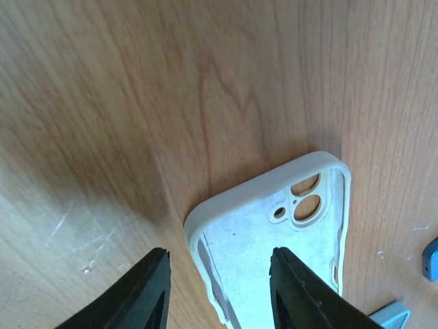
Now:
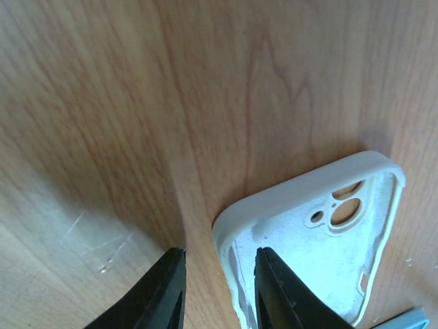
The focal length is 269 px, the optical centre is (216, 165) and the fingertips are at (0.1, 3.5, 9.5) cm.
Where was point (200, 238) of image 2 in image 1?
[173, 236]
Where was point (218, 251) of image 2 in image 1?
[189, 248]
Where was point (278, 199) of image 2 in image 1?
[239, 197]
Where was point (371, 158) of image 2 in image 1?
[320, 157]
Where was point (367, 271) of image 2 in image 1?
[336, 263]
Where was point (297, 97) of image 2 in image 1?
[246, 108]
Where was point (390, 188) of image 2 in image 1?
[341, 183]
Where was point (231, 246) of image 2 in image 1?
[202, 243]
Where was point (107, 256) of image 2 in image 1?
[88, 256]
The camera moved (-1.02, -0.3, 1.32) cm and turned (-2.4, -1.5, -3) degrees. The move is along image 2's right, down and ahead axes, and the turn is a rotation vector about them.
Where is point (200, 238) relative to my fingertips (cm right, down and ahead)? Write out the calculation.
Match in image 1: (173, 236)
Lens distortion: small
Without the rotation = (173, 236) rotated by (2.4, 1.5, 3) degrees = (177, 222)
Parallax in x = 177 - 200 = -23 px
Pixels from centre = 177 - 216 = -39 px
Depth = (focal length * move right - pixels from centre * move ahead) / parallax = (269 * (-1.02) - (-39) * 1.32) / (-23) = (-274.38 - (-51.48)) / (-23) = -222.9 / (-23) = 9.7 cm
Right of the camera = (x - centre x) * depth / focal length = (200 - 216) * 9.7 / 269 = -0.6 cm
Down from the camera = (y - centre y) * depth / focal length = (238 - 165) * 9.7 / 269 = 2.6 cm
From the fingertips = (right, down, depth) - fingertips = (-0.6, 2.6, 9.7) - (0.1, 3.5, 9.5) = (-0.7, -0.9, 0.2) cm
If I closed now, would that point be between the fingertips? yes
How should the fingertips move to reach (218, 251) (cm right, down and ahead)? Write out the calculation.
Match in image 1: (189, 248)
Lens distortion: small
Without the rotation = (189, 248) rotated by (2.4, 1.5, 3) degrees = (192, 234)
Parallax in x = 192 - 218 = -26 px
Pixels from centre = 192 - 216 = -24 px
Depth = (focal length * move right - pixels from centre * move ahead) / parallax = (269 * (-1.02) - (-24) * 1.32) / (-26) = (-274.38 - (-31.68)) / (-26) = -242.7 / (-26) = 9.3 cm
Right of the camera = (x - centre x) * depth / focal length = (218 - 216) * 9.3 / 269 = 0.1 cm
Down from the camera = (y - centre y) * depth / focal length = (251 - 165) * 9.3 / 269 = 3.0 cm
From the fingertips = (right, down, depth) - fingertips = (0.1, 3.0, 9.3) - (0.1, 3.5, 9.5) = (0.0, -0.5, -0.2) cm
If I closed now, would that point be between the fingertips? yes
